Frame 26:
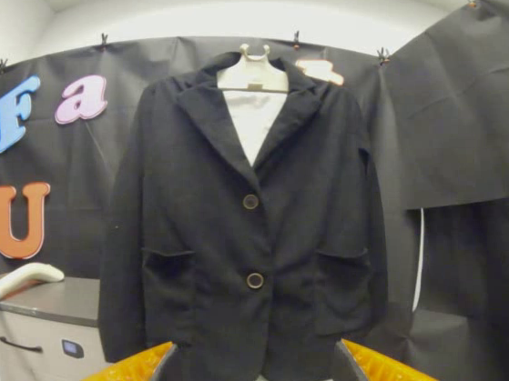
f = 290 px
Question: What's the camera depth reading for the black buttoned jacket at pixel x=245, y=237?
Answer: 0.40 m

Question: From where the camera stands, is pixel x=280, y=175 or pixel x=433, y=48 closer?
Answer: Pixel x=280, y=175

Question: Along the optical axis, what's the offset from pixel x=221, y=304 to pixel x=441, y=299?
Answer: 0.45 m

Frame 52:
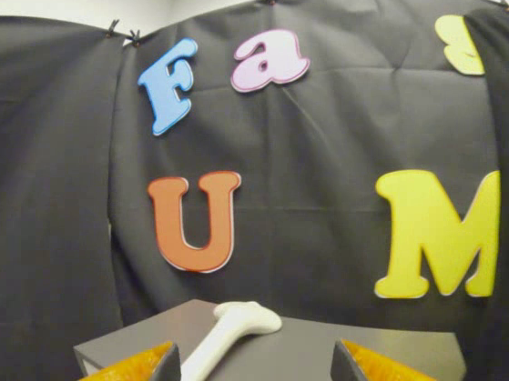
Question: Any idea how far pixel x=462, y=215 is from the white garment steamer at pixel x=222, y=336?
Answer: 0.53 m

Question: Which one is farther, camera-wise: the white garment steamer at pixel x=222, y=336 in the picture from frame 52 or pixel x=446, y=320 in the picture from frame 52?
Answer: Pixel x=446, y=320 in the picture from frame 52

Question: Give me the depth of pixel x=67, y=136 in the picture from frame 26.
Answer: 0.87 m

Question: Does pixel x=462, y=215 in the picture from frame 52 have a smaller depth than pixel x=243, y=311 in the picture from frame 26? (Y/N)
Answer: N

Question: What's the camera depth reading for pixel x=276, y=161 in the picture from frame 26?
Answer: 0.46 m

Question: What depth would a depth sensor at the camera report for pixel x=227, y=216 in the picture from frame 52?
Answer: 0.72 m

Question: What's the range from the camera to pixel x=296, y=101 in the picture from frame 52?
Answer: 0.67 m

